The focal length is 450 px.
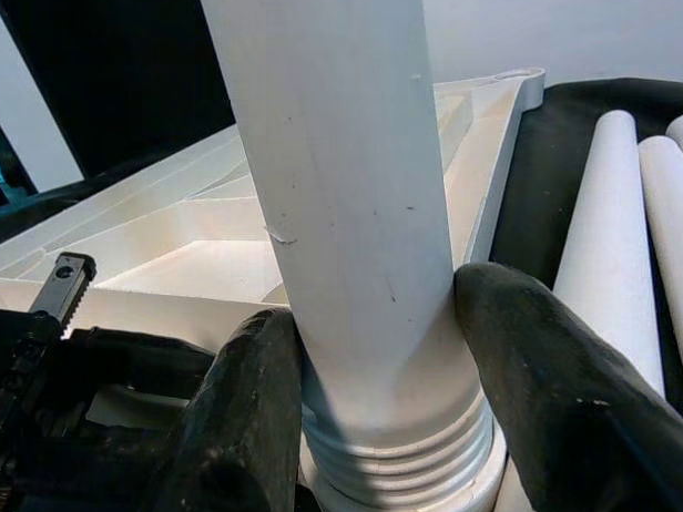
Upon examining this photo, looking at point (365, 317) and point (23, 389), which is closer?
point (365, 317)

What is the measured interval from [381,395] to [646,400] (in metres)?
0.045

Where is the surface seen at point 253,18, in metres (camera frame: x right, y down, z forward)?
(-0.014, -0.037, 0.069)

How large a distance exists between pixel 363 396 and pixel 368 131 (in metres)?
0.052

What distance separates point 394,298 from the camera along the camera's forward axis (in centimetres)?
8.2

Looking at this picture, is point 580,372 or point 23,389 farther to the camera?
point 23,389

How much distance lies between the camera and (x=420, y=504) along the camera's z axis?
0.320 feet

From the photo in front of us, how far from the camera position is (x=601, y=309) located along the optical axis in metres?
0.157

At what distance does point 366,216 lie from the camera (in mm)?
77

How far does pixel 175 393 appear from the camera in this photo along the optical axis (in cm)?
16.4

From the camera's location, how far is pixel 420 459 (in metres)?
0.094

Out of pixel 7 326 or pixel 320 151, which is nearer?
pixel 320 151

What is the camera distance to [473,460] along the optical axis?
9.9 centimetres

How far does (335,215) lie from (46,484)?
0.346 feet

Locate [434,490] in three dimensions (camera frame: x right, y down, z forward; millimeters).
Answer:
(20, 50, 96)

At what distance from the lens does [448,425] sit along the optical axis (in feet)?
0.307

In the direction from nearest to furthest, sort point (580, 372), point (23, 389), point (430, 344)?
point (580, 372) → point (430, 344) → point (23, 389)

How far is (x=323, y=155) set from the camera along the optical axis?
7.4 cm

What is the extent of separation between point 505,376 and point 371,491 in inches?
1.74

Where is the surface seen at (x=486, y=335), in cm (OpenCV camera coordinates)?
(2.6, 1.4, 8.1)

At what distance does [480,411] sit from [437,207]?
4.9 cm

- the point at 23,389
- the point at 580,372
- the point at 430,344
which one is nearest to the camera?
the point at 580,372
